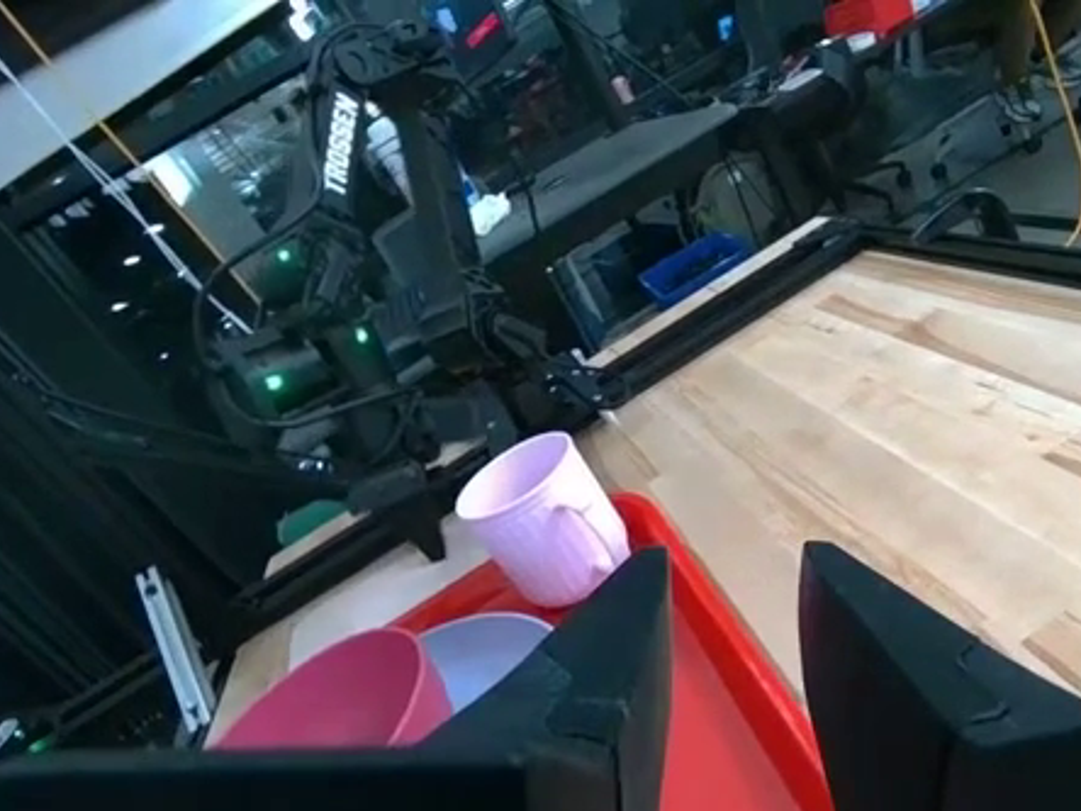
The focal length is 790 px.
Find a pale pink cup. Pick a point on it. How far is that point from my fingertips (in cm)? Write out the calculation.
Where the fingertips would meet: at (732, 577), depth ~ 10.9 cm
Pale pink cup: at (534, 507), depth ~ 46.8 cm
Forward = object depth - fingertip depth = 46.8 - 10.9 = 35.9 cm
Right of the fingertips ~ -8.3 cm
Down from the fingertips ~ 2.0 cm
Straight-line distance = sqrt(forward**2 + right**2 + down**2) = sqrt(35.9**2 + (-8.3)**2 + 2.0**2) = 36.9 cm
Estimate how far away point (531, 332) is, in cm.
75.8
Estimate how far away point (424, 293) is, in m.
0.693
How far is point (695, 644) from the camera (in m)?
0.433
